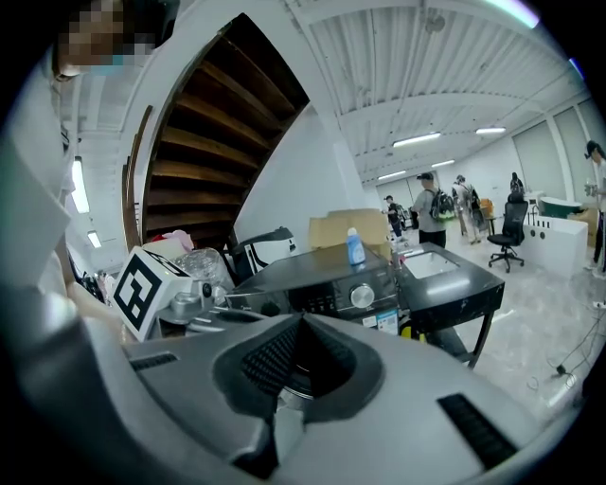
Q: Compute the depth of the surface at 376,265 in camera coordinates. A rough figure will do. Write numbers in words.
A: One foot
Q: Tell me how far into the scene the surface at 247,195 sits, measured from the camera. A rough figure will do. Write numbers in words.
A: Six feet
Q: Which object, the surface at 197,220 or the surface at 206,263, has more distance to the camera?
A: The surface at 197,220
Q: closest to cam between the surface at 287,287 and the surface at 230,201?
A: The surface at 287,287
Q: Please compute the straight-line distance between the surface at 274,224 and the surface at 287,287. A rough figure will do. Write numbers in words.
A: Four feet
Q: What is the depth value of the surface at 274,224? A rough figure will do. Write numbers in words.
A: Five feet
